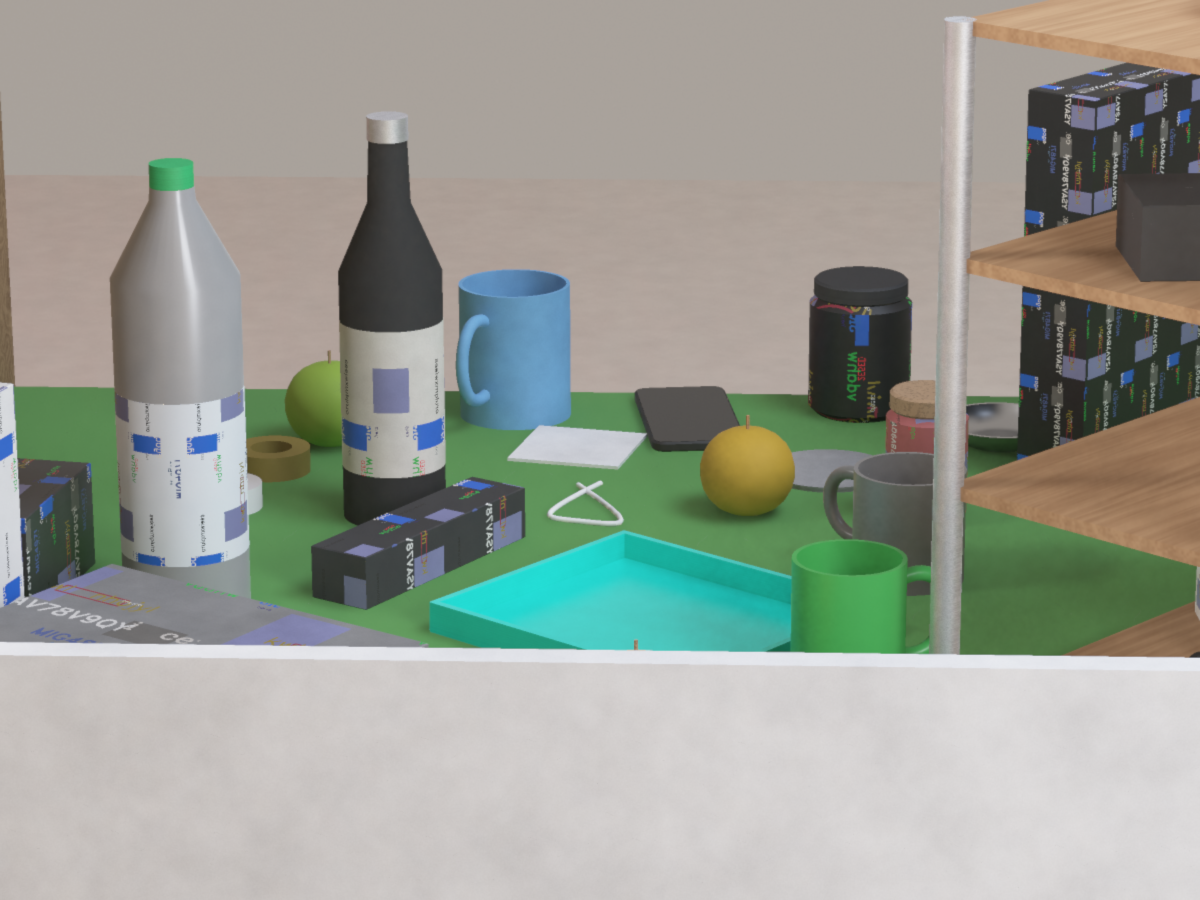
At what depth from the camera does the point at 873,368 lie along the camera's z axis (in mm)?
3015

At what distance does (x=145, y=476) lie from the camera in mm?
2566

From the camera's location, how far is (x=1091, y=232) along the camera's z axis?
7.824ft

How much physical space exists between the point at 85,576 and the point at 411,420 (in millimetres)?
341

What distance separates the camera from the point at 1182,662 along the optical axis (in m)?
2.03

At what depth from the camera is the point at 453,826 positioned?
206.8 cm

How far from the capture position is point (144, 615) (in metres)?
2.43

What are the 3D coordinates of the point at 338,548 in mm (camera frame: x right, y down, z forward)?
(-181, 68, 2621)

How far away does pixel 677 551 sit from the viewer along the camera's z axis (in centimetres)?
267.4

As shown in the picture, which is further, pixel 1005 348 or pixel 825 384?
pixel 1005 348

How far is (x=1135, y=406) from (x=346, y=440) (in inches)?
23.62

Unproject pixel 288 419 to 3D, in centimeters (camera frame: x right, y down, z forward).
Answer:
(-24.3, -2.4, 296.5)

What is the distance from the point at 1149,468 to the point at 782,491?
44.1 centimetres

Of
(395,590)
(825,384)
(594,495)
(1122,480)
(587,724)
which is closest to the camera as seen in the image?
(587,724)

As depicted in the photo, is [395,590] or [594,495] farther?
[594,495]

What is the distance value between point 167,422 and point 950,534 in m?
0.54

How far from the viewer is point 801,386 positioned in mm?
5797
